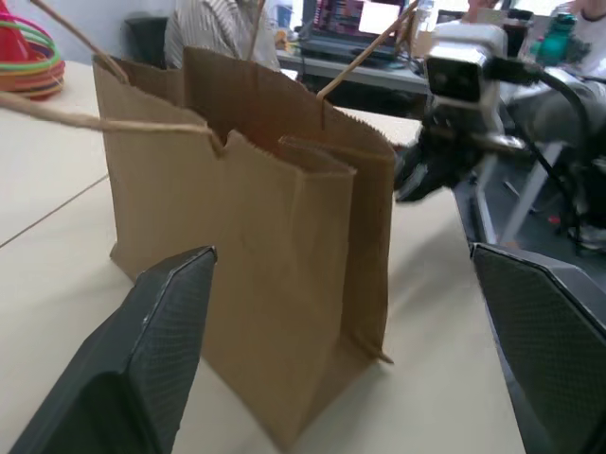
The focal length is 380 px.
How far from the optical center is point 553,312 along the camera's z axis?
6.9 centimetres

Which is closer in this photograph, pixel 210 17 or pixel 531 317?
pixel 531 317

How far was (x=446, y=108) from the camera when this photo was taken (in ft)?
0.969

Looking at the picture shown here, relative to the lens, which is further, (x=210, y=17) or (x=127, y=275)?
(x=210, y=17)

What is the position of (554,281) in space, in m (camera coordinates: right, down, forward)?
(0.048, 0.010, 0.071)

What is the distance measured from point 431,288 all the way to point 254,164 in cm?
24.3

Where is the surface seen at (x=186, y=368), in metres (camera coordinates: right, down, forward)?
(-0.024, 0.029, 0.076)

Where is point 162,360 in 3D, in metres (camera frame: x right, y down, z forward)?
(-0.024, 0.023, 0.064)

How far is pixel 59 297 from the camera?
264 mm

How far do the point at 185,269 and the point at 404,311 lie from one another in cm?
25.3

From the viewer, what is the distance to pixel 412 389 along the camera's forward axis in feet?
0.798

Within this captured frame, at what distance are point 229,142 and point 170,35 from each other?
0.938 m

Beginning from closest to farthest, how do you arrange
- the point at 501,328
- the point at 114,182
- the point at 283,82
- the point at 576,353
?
the point at 576,353, the point at 501,328, the point at 283,82, the point at 114,182

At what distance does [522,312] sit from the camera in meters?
0.079

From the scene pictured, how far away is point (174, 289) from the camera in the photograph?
7.2cm

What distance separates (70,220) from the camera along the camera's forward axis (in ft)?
1.125

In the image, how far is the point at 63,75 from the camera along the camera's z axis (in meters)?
0.698

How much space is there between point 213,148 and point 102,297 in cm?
17.8

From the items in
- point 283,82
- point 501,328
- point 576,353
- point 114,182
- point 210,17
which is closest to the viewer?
point 576,353

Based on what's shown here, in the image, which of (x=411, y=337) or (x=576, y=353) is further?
(x=411, y=337)

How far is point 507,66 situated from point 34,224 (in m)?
0.409

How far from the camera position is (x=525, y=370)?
0.078 m

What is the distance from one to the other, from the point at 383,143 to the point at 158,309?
0.123 meters
